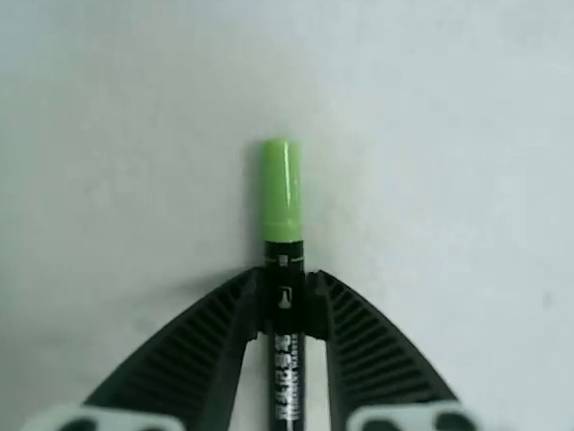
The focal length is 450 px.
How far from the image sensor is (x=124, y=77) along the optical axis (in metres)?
0.116

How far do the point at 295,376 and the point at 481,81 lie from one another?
9.8cm

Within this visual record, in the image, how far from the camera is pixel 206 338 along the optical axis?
101 mm

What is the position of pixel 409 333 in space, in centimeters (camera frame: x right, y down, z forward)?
(3.9, 3.8, 14.4)

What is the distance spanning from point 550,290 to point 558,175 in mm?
38

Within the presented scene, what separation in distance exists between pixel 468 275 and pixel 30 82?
13.6 cm

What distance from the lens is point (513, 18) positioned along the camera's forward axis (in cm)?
12.4

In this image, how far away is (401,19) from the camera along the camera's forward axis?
12.1cm

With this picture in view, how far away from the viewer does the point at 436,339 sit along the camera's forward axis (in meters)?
0.146

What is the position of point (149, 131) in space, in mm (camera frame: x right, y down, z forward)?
(-36, -22, 119)

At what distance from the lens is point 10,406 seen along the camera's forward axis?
0.133 m

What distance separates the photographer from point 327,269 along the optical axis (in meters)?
0.135

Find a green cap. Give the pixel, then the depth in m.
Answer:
[282,185], 0.125 m

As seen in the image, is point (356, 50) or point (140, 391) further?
point (356, 50)

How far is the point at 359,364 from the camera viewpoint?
0.309 feet

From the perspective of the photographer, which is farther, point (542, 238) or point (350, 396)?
point (542, 238)

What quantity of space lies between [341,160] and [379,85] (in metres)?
0.023

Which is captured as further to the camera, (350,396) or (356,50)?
(356,50)
